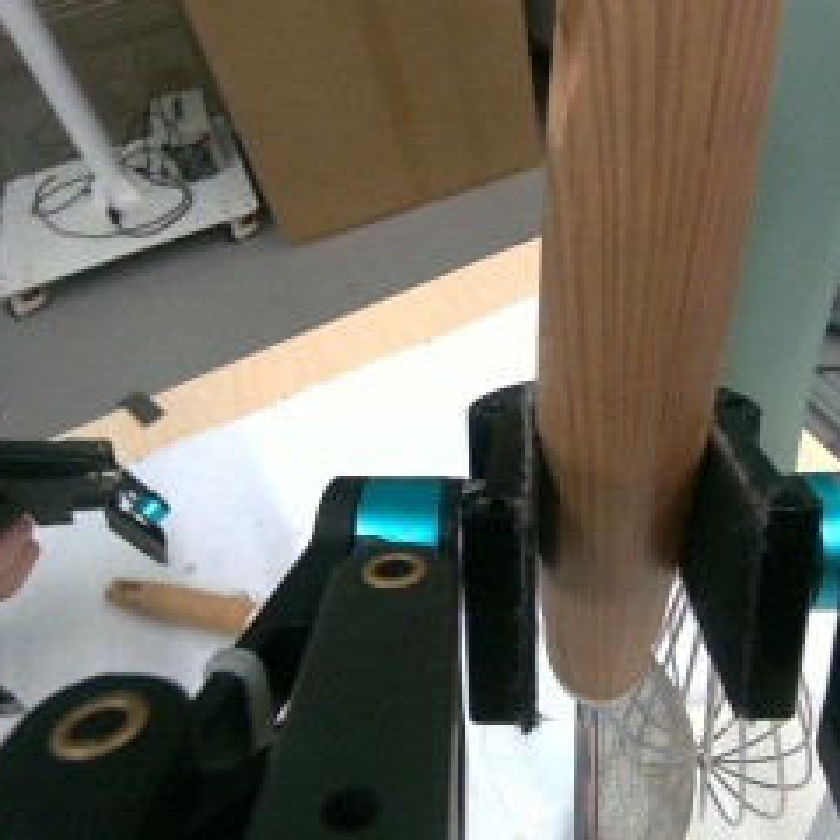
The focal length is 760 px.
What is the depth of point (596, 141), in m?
0.068
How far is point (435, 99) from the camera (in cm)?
188.5
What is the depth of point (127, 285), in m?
1.958
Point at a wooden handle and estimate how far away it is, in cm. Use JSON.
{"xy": [659, 78], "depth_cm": 6.4}
